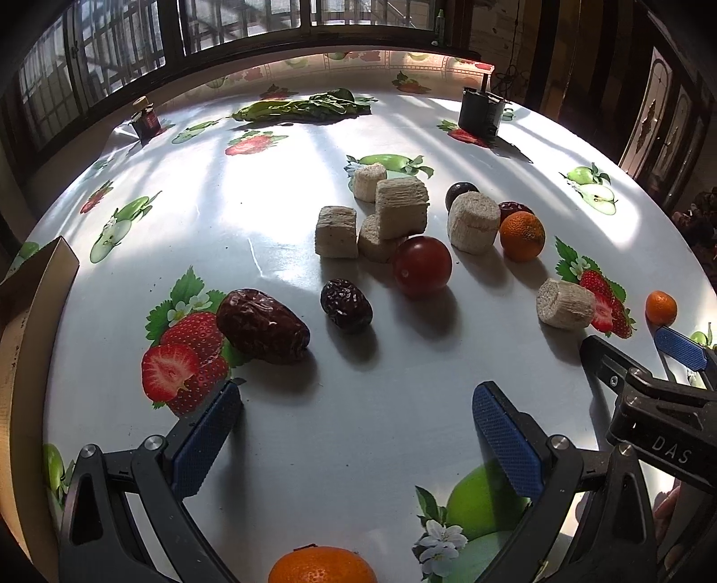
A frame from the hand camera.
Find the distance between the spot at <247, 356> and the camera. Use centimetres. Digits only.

12.1

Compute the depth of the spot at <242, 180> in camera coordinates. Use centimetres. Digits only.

20.9

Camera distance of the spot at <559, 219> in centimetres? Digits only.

18.8

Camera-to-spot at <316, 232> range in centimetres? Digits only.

13.4

